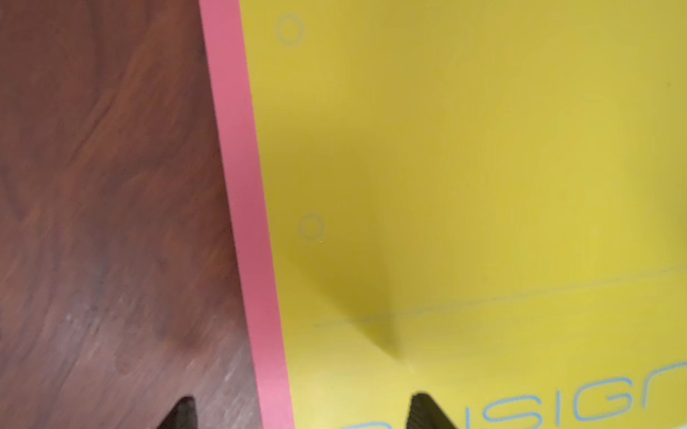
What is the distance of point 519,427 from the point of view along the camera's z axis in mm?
134

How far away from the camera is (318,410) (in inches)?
4.73

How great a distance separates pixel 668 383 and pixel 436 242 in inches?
3.89

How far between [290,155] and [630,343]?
124mm

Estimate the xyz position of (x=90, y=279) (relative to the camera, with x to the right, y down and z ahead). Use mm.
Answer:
(-71, 17, 100)

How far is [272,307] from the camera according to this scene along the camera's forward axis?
10.9cm

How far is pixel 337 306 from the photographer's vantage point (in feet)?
0.367

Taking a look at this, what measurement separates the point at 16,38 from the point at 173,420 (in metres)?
0.094

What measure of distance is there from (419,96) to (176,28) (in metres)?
0.066

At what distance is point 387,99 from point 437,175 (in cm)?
2.4

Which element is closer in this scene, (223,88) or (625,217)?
(223,88)

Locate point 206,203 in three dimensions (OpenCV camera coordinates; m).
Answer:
(-0.039, -0.003, 0.103)

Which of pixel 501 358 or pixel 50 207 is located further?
pixel 501 358

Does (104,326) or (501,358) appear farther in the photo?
(501,358)

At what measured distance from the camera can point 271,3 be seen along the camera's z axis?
9.1 centimetres

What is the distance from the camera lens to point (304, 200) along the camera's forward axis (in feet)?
0.340

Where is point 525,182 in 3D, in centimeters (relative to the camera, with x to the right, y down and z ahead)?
(5.1, -0.9, 11.2)

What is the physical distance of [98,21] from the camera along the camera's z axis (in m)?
0.087

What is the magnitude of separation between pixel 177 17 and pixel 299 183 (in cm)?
5.1

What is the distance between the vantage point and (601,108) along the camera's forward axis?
111mm

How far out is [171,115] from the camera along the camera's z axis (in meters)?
0.096
